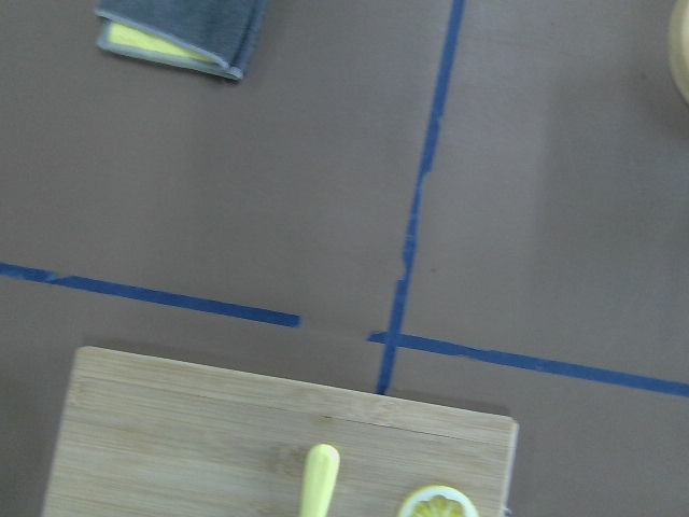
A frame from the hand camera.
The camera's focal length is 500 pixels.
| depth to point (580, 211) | 0.39m |
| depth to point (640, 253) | 0.39m |
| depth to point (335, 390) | 0.37m |
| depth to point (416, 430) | 0.36m |
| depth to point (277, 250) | 0.39m |
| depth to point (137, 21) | 0.39m |
